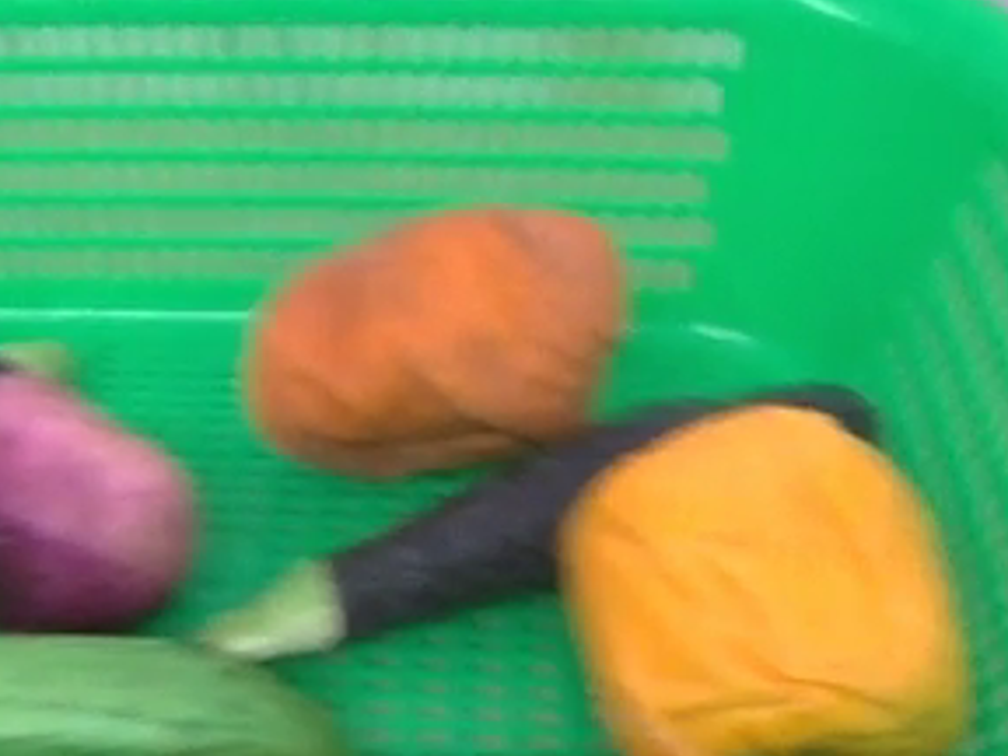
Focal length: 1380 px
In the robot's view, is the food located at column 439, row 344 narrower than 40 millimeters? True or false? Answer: false
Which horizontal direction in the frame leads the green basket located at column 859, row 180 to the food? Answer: left
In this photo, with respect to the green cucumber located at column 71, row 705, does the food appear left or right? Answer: right
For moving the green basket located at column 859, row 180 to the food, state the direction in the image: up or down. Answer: down
